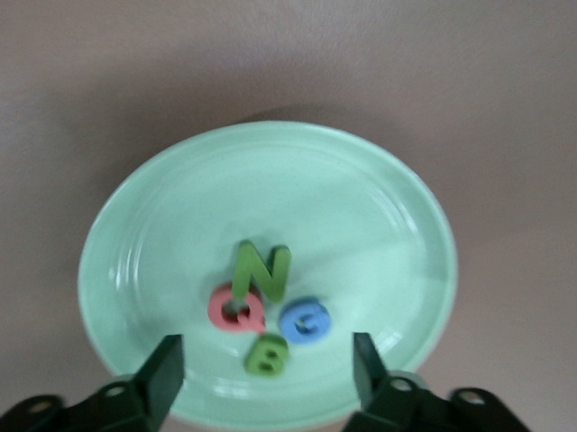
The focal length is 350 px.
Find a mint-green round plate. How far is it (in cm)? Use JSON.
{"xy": [163, 207], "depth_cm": 17.8}
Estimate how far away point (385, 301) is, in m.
0.22
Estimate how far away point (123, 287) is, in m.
0.19
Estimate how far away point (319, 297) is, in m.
0.21
